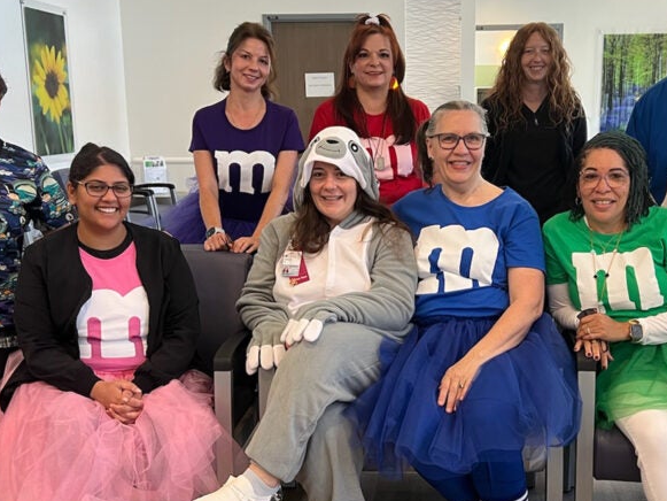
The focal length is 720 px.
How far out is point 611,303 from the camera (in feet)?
7.12

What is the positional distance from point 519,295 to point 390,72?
3.60 feet

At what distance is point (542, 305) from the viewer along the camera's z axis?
7.25 feet

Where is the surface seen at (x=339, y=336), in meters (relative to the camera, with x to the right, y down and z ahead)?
(0.02, 0.24, 2.07)

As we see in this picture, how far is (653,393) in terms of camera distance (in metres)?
1.95

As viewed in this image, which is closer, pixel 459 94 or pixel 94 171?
pixel 94 171

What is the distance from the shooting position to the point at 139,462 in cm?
199

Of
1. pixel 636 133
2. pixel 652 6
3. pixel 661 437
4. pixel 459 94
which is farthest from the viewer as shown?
pixel 652 6

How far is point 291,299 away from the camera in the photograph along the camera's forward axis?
2306mm

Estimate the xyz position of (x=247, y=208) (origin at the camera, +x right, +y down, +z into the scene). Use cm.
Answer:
(-34, -17, 291)

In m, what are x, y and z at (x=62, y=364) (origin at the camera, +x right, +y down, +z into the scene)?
(-0.76, 0.32, 2.11)

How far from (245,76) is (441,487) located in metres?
1.64

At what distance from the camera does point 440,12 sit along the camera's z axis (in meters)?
6.01

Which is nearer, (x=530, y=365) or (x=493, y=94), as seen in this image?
(x=530, y=365)

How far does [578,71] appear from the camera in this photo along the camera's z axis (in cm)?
892

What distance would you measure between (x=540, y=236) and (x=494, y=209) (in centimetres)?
17

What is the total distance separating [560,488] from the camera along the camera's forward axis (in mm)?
2005

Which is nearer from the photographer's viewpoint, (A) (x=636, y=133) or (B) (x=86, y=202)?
(B) (x=86, y=202)

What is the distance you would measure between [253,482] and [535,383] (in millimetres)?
813

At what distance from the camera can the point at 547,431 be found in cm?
185

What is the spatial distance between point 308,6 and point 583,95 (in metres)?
4.17

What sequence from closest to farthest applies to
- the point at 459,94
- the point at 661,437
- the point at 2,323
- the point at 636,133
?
1. the point at 661,437
2. the point at 2,323
3. the point at 636,133
4. the point at 459,94

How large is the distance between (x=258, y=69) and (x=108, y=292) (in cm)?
106
